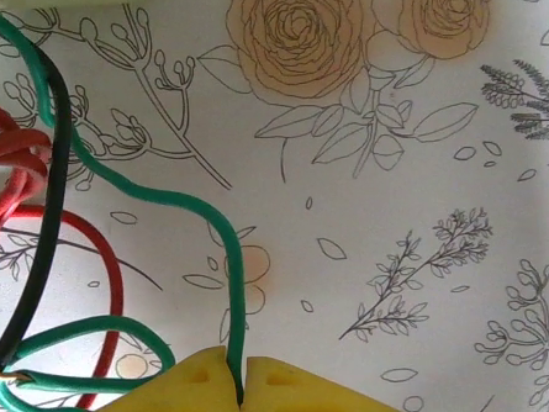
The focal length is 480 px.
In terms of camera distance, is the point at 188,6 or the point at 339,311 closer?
the point at 188,6

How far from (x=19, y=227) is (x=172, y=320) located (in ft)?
0.154

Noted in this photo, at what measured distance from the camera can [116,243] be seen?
0.124 m

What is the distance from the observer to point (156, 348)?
0.412ft

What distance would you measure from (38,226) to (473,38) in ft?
0.420

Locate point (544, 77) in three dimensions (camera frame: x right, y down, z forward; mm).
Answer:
(78, -37, 144)

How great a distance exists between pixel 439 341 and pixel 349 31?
9.4cm

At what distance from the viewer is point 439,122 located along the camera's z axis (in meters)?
0.139

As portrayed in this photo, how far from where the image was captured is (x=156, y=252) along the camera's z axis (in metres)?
0.127

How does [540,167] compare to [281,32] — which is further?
[540,167]

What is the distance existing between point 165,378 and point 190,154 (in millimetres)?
62

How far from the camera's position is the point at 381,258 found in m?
0.141

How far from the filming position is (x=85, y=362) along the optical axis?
0.127m

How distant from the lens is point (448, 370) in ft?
0.497

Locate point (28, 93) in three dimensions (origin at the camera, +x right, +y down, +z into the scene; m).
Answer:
(-0.061, -0.028, 0.114)

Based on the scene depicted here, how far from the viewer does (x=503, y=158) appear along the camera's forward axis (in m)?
0.145

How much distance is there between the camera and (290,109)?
129 mm

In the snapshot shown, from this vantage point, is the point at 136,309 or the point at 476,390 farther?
the point at 476,390

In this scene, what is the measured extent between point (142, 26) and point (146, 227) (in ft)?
0.169

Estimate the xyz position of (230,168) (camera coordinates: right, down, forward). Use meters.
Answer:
(-0.012, -0.010, 0.128)

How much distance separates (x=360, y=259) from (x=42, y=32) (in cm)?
10.3
